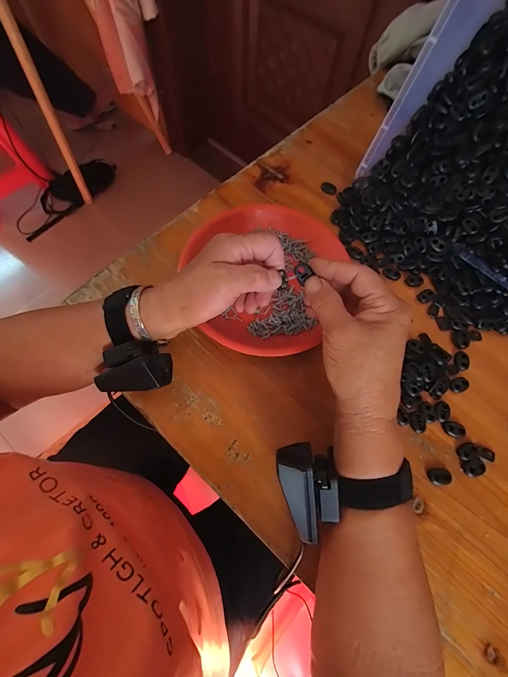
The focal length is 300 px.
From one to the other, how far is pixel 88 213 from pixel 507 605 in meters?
1.68

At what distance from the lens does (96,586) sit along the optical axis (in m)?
0.20

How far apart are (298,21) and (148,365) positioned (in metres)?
1.21

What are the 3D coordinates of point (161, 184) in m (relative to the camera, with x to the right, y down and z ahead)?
(-0.471, -0.784, 1.521)

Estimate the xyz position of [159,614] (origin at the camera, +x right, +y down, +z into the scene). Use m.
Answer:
(-0.065, 0.191, 0.207)

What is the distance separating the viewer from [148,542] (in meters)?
0.27

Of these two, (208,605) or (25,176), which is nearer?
(208,605)

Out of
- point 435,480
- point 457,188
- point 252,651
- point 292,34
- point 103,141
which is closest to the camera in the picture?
point 435,480

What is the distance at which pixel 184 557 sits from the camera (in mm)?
315

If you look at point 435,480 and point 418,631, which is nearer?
point 418,631

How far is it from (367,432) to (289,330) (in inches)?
5.85

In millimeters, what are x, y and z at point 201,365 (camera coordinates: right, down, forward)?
(-57, 30, 327)

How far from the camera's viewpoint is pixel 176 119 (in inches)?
54.26

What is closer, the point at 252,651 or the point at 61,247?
the point at 252,651

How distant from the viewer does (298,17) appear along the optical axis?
0.90m

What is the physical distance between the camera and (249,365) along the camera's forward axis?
1.087 ft

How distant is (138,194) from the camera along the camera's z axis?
149.2 centimetres

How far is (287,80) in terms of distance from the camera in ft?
3.57

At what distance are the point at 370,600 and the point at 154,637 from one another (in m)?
0.14

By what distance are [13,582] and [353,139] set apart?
0.63 metres

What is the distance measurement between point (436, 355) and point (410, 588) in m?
0.22

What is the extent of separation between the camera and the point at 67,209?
135.2cm

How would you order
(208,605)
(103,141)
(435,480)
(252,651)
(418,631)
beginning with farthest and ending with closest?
1. (103,141)
2. (252,651)
3. (208,605)
4. (435,480)
5. (418,631)
